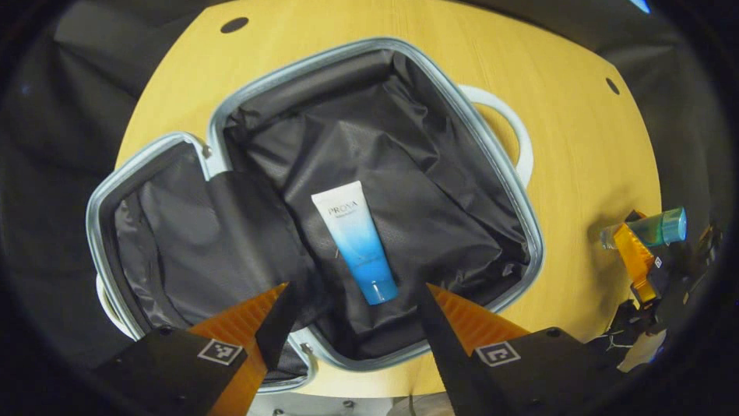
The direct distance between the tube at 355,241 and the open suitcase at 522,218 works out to 15.2 cm.
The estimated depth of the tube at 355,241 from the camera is 22.7 cm.
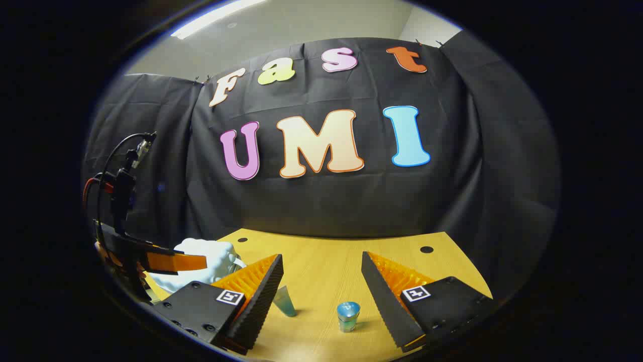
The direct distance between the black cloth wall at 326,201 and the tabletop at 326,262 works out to 28.6 cm.
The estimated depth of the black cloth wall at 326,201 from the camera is 68.1 cm.
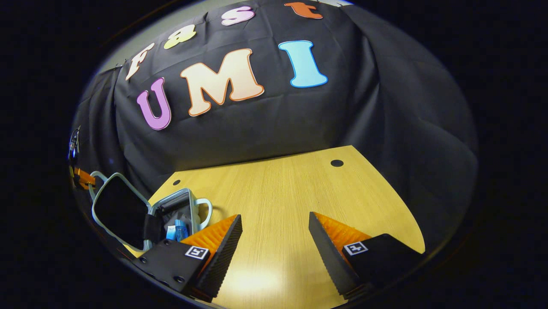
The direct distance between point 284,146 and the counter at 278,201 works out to 31.3 cm.
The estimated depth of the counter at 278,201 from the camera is 42.7 cm.
